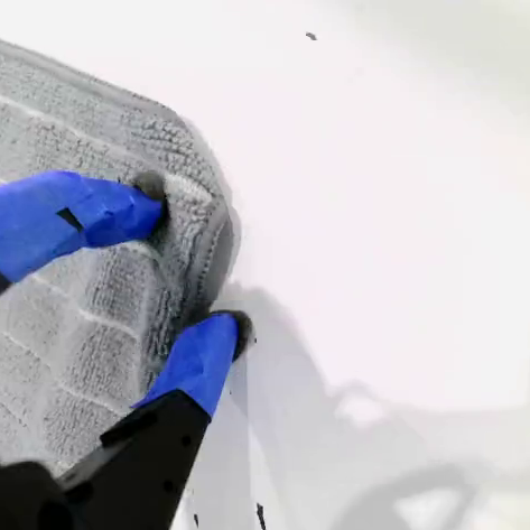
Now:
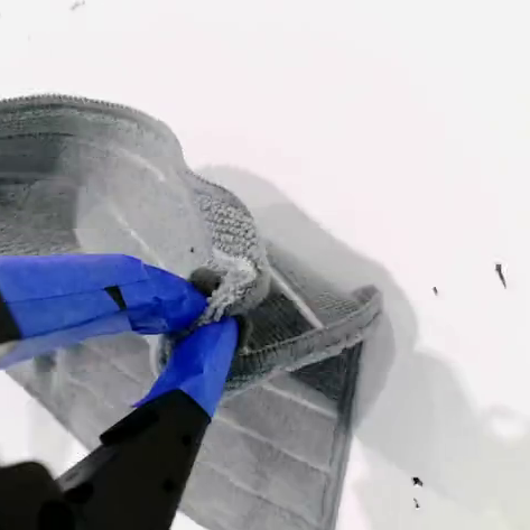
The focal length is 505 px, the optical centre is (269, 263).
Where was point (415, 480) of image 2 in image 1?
out of view
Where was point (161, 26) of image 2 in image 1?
out of view
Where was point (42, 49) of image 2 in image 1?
out of view
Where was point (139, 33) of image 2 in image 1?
out of view
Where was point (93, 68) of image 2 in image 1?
out of view
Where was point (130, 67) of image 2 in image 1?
out of view
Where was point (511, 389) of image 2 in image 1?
out of view
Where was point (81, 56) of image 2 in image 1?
out of view
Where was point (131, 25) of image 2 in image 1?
out of view
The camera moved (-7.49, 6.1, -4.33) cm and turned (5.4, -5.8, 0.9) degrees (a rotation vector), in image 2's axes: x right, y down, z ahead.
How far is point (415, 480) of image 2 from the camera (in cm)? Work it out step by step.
Same point in image 1: out of view, so can't triangulate
Depth by eye: about 19.8 cm
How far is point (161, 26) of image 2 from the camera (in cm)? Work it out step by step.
Same point in image 1: out of view, so can't triangulate
Depth by eye: about 27.1 cm
